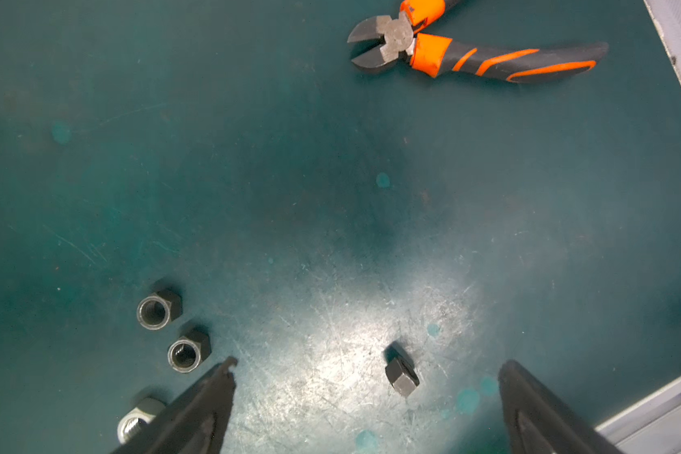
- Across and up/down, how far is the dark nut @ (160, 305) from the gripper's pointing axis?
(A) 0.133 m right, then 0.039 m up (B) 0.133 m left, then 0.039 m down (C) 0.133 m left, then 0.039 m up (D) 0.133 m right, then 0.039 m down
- B
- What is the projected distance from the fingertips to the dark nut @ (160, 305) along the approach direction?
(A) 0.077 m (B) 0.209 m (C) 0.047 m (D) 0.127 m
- A
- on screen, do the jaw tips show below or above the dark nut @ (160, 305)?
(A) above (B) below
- B
